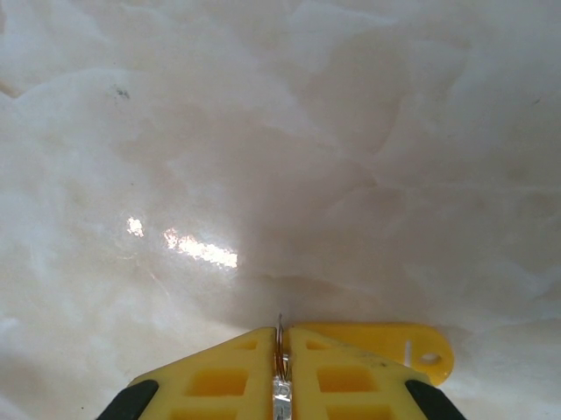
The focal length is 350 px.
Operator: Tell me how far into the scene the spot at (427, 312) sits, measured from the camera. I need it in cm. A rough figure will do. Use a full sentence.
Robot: From the viewpoint of this photo, the spot at (427, 312) is 9 cm away.
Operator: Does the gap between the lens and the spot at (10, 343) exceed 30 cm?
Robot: No.
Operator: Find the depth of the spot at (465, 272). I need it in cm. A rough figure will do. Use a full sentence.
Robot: The z-distance from the camera to the spot at (465, 272) is 9 cm.
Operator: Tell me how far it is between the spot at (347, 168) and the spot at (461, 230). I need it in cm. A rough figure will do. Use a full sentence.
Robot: A string stretched from the spot at (347, 168) to the spot at (461, 230) would measure 3 cm.
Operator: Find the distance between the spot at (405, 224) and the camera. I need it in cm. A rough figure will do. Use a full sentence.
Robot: Judging by eye, the spot at (405, 224) is 8 cm from the camera.
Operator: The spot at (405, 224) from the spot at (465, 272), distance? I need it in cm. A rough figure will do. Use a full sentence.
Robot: The 3D distance between the spot at (405, 224) and the spot at (465, 272) comes to 2 cm.
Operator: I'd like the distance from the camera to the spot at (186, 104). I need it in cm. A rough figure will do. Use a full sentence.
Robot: The distance between the lens and the spot at (186, 104) is 8 cm.
